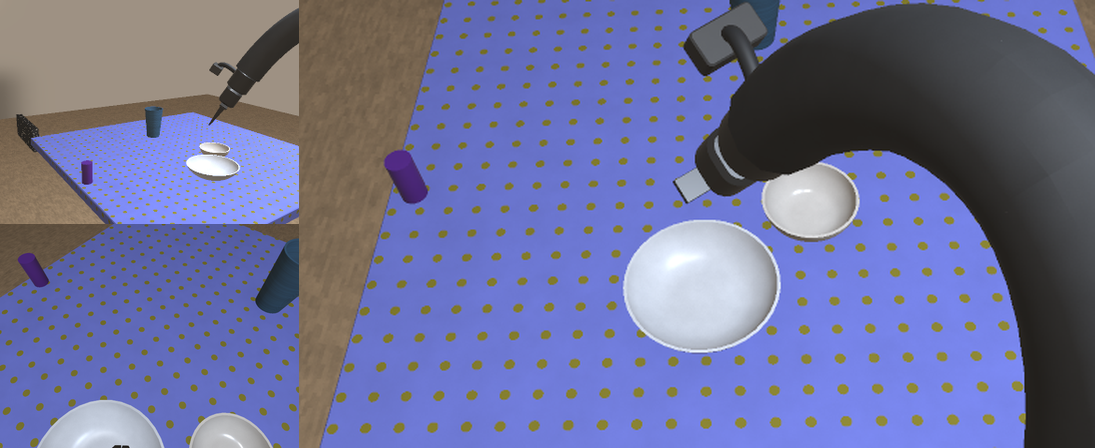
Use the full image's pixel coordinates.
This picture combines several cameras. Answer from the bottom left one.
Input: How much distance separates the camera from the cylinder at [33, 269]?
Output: Along the camera's viewing axis, the cylinder at [33, 269] is 360 mm out.
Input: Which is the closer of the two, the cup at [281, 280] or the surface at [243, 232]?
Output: Between the cup at [281, 280] and the surface at [243, 232], the one more in the foreground is the cup at [281, 280].
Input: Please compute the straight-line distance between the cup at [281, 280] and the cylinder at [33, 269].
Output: The estimated distance from the cylinder at [33, 269] to the cup at [281, 280] is 427 mm.
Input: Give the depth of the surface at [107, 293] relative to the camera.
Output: The distance from the camera to the surface at [107, 293] comes out to 390 mm.
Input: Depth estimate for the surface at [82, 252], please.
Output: Along the camera's viewing axis, the surface at [82, 252] is 451 mm out.
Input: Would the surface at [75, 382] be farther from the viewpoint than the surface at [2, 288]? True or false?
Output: false
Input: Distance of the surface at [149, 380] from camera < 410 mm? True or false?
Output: true
